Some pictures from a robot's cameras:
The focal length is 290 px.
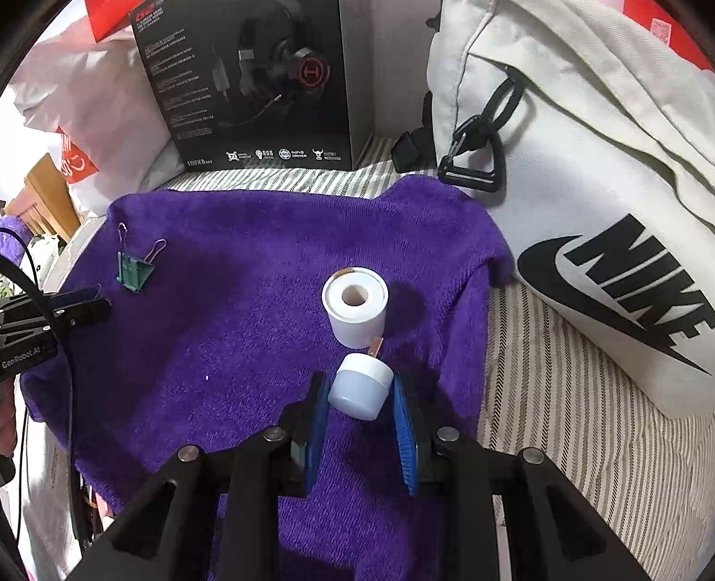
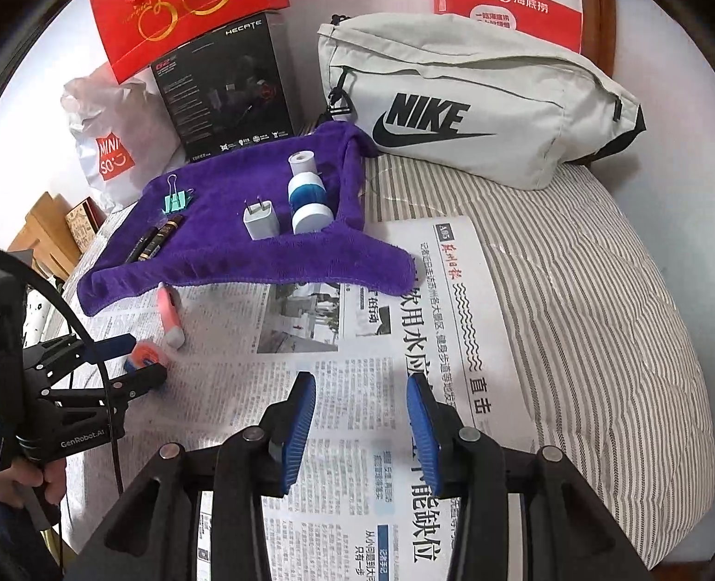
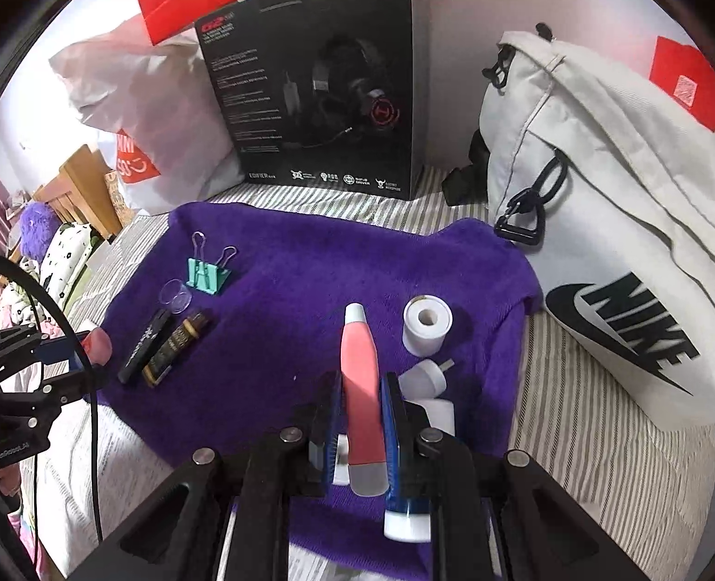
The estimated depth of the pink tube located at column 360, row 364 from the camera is 11.9 cm.
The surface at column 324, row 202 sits 29.2 cm from the camera.
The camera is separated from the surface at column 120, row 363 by 18.4 cm.
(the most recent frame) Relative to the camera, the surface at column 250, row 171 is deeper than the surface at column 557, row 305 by 14.9 cm.
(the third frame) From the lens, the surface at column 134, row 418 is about 15.8 cm away.
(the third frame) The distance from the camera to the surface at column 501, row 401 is 13.3 cm.
